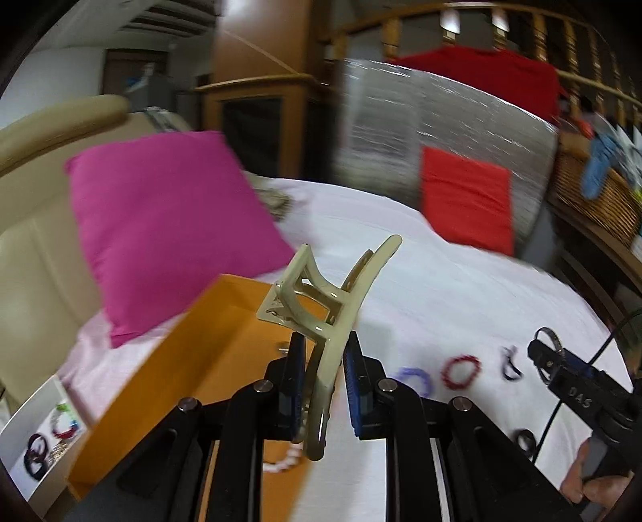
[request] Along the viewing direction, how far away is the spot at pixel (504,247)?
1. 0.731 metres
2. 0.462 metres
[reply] 1
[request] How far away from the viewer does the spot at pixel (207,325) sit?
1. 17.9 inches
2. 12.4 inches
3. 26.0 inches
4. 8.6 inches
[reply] 2
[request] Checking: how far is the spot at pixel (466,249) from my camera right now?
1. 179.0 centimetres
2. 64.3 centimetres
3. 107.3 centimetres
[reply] 2
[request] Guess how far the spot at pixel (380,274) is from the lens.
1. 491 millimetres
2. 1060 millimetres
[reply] 1
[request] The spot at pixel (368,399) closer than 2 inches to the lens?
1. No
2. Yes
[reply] 1
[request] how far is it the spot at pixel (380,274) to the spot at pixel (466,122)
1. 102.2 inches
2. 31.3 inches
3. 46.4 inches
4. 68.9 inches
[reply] 2
